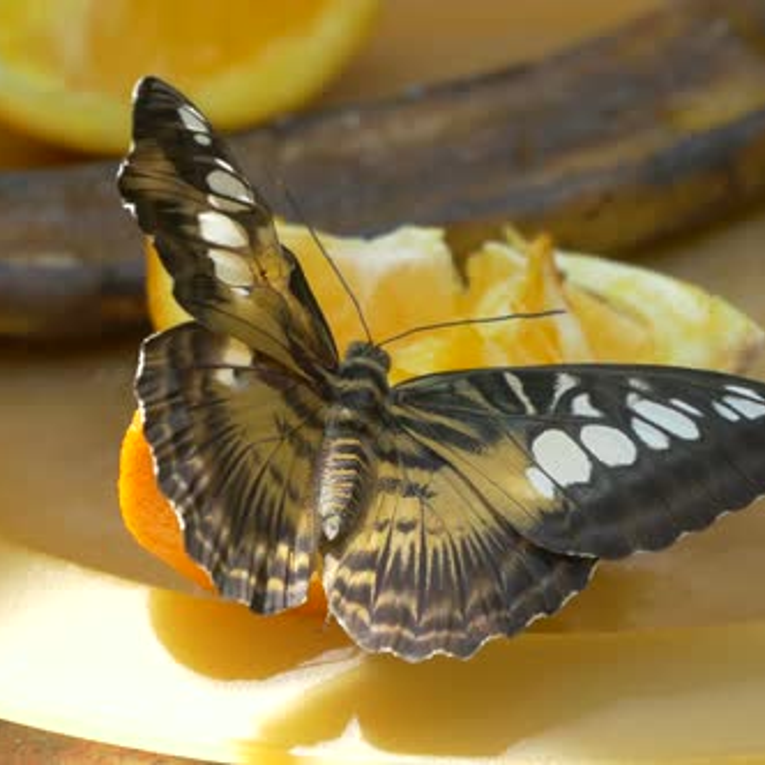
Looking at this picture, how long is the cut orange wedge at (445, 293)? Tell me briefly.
A ruler laid along the cut orange wedge at (445, 293) would read about 76 millimetres.
